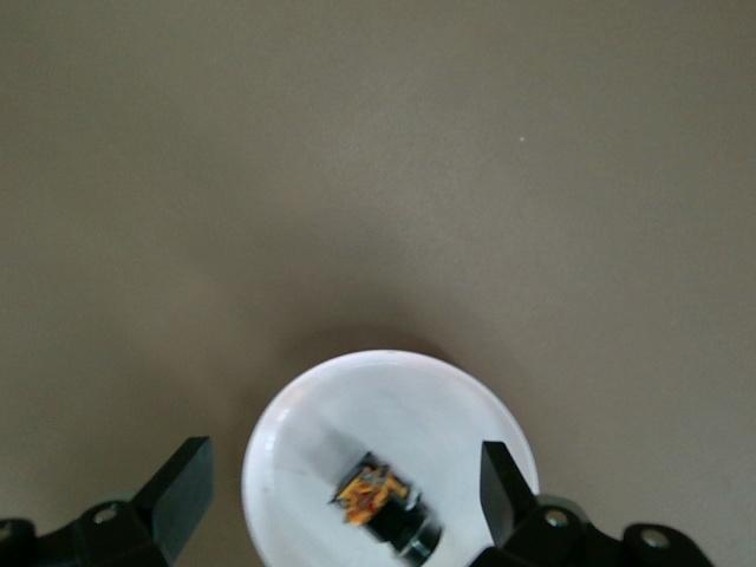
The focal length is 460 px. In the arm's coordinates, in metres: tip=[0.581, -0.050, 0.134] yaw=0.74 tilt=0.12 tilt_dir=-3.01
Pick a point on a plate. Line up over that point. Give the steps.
Plate: pixel (389, 401)
Where the gripper would land: (381, 370)
Gap right in the image ≈ 0.004 m
Gap up in the image ≈ -0.020 m
Image right, in the arm's axes = (cos(yaw), sin(yaw)) = (cos(0.74), sin(0.74)) = (0.738, 0.674)
Image up, in the arm's axes = (-sin(yaw), cos(yaw)) = (-0.674, 0.738)
Move = gap right × image right + gap up × image up = 0.004 × (0.738, 0.674) + (-0.020) × (-0.674, 0.738) = (0.016, -0.012) m
Goal = tip + move = (0.581, -0.050) + (0.016, -0.012) = (0.597, -0.062) m
Length of the move = √(0.016² + (-0.012)²) = 0.02000 m
Already lined up (within 0.02 m)? 0.02000 ≥ 0.02, so no
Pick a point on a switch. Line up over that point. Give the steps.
Switch: pixel (384, 510)
Where the gripper would land: (381, 370)
Gap right in the image ≈ 0.003 m
Gap up in the image ≈ -0.078 m
Image right, in the arm's axes = (cos(yaw), sin(yaw)) = (cos(0.74), sin(0.74)) = (0.738, 0.674)
Image up, in the arm's axes = (-sin(yaw), cos(yaw)) = (-0.674, 0.738)
Move = gap right × image right + gap up × image up = 0.003 × (0.738, 0.674) + (-0.078) × (-0.674, 0.738) = (0.055, -0.056) m
Goal = tip + move = (0.581, -0.050) + (0.055, -0.056) = (0.636, -0.106) m
Length of the move = √(0.055² + (-0.056)²) = 0.078 m
Already lined up (within 0.02 m)? 0.078 ≥ 0.02, so no
